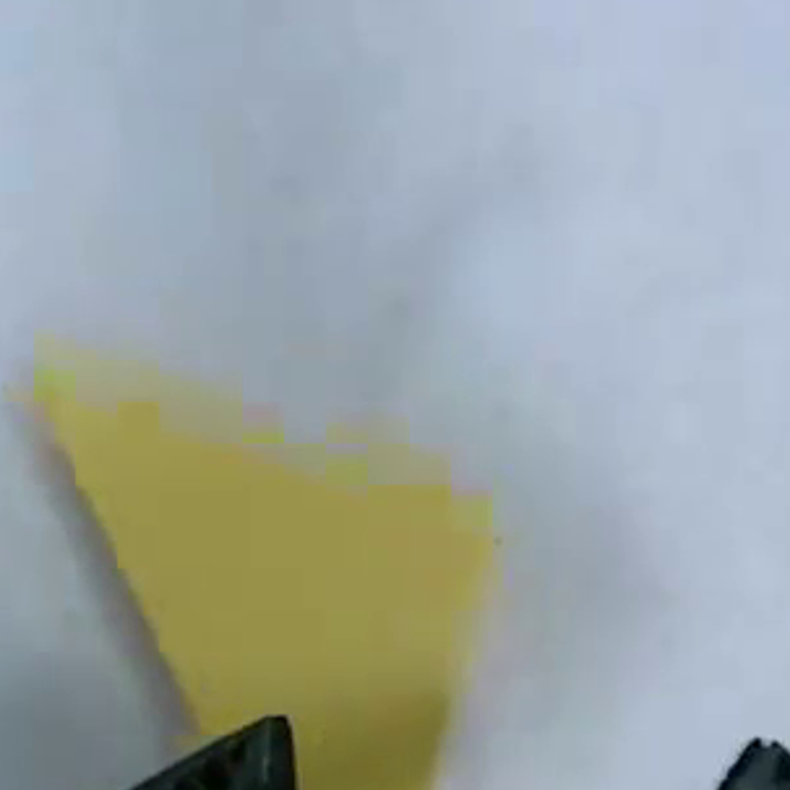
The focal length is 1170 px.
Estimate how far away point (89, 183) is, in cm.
16.6
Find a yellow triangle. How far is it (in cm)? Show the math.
Location: (306, 580)
Endpoints: (185, 698), (490, 551)
Size in pixels = √((490 - 185)² + (698 - 551)²) = 339 px
True size ≈ 4.5 cm
Depth = focal length · true size / size in pixels = 1170 · 4.5 / 339 = 15.5 cm
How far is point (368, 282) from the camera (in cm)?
16.4
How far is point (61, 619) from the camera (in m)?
0.158
